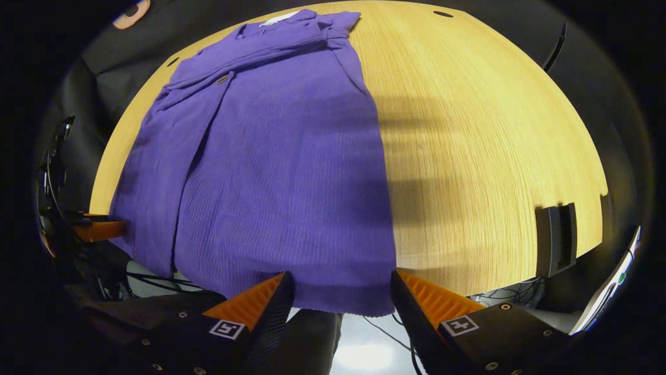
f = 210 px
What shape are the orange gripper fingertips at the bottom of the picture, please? Roughly triangular wedges
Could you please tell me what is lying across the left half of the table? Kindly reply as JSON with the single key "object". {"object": "purple garment"}
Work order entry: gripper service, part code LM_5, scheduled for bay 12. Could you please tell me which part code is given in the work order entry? LM_5
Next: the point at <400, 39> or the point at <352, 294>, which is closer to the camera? the point at <352, 294>
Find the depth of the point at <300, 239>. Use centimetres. 14.5 cm
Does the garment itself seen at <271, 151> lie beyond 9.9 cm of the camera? yes
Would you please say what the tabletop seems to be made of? Wood or wood-look laminate
